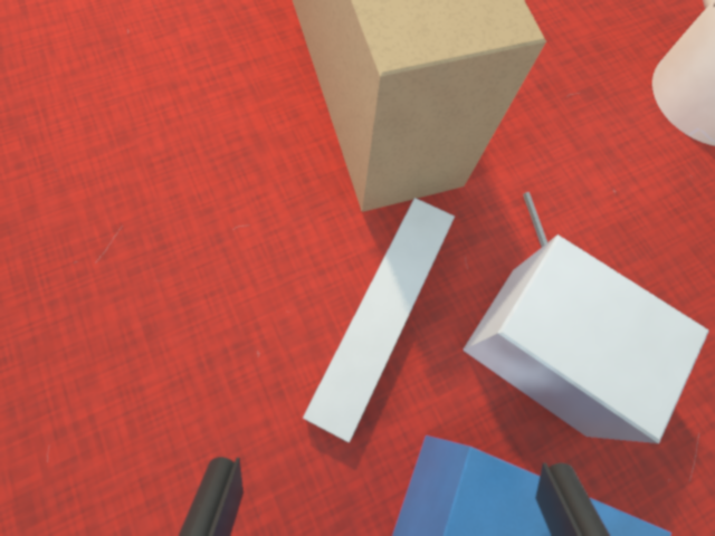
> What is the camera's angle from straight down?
18°.
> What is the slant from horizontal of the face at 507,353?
90°.
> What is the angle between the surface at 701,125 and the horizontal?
87°.
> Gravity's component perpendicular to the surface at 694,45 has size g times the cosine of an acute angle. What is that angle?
88°.
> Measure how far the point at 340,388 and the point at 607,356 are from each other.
10 cm.
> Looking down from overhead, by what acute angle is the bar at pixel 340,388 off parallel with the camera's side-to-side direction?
64°.
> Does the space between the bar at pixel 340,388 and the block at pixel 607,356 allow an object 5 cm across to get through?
Nope.
